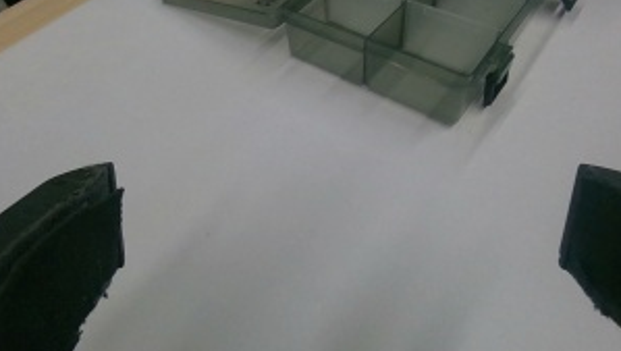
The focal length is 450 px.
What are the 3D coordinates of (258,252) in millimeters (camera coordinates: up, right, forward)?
(-39, -27, 236)

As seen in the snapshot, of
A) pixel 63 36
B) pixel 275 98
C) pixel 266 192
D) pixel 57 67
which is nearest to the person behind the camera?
pixel 266 192

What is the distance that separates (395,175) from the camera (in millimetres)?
257

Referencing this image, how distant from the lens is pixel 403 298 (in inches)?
8.57

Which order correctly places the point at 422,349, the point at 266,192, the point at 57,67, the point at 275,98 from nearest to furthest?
the point at 422,349 < the point at 266,192 < the point at 275,98 < the point at 57,67

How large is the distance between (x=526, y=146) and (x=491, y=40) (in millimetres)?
66

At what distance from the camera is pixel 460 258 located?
22.7 cm

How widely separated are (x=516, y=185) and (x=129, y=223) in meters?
0.214

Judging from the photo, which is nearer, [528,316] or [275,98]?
[528,316]

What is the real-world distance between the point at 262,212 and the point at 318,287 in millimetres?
53

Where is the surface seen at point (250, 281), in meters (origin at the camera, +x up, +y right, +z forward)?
(-0.052, -0.030, 0.227)

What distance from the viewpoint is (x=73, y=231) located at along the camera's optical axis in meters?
0.070

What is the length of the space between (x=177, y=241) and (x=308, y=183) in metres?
0.078

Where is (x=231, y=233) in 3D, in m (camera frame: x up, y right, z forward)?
(-0.031, -0.042, 0.243)

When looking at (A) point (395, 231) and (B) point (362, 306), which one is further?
(A) point (395, 231)

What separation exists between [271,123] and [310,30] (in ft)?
0.212

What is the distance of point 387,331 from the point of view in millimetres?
209

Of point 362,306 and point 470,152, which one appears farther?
point 470,152

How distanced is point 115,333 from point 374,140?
0.173 m

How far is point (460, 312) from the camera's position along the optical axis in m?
0.212

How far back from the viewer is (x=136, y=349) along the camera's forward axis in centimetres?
21.1

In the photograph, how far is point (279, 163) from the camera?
268 mm

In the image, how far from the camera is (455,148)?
0.266 metres
